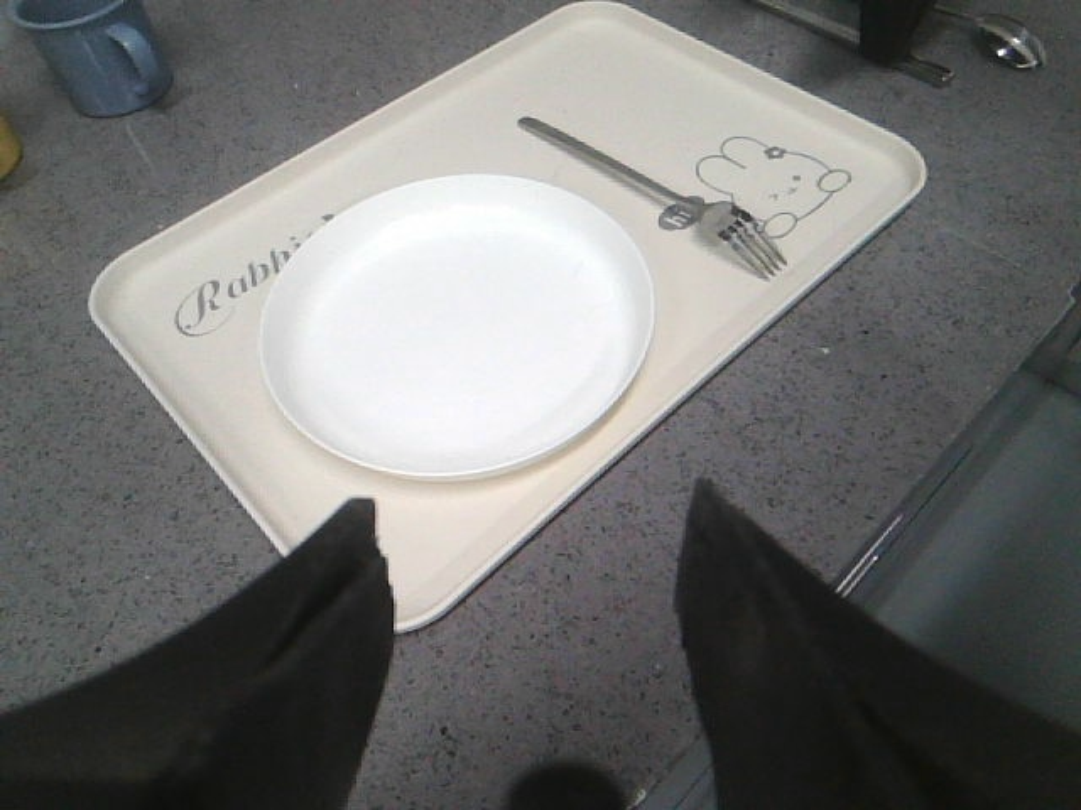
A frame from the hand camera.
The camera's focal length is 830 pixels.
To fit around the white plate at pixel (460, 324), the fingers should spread 18 centimeters.
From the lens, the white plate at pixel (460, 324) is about 40 centimeters away.
